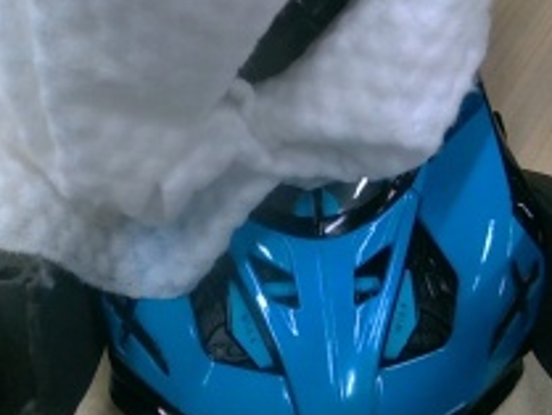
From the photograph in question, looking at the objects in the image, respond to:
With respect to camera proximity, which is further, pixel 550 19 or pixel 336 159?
pixel 550 19

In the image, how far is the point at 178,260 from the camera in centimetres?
7.9

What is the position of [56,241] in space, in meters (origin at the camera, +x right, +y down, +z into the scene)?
(-0.026, 0.004, 0.068)

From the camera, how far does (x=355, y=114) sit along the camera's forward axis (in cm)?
6.9

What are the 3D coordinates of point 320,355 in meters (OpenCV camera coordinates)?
(0.006, 0.020, 0.081)

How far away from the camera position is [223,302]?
8.3cm

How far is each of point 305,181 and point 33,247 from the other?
0.120 feet

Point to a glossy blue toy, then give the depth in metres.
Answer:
(342, 342), 0.081 metres

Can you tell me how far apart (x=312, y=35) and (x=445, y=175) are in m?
0.030

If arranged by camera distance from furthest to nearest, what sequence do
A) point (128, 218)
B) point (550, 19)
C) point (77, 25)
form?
point (550, 19)
point (128, 218)
point (77, 25)

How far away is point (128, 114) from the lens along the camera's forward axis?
6.2 cm

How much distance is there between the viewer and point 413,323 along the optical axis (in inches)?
3.26

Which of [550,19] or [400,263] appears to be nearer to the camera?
[400,263]

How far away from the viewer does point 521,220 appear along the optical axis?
3.08 inches

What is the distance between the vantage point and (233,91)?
70mm

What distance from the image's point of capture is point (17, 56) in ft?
0.197
